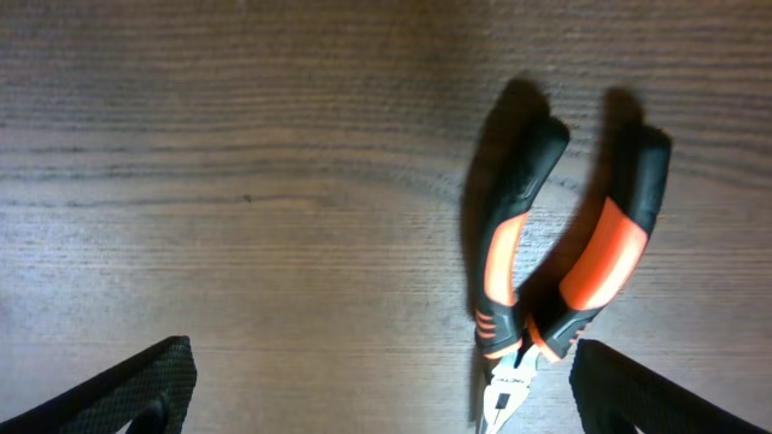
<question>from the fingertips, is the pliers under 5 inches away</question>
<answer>yes</answer>
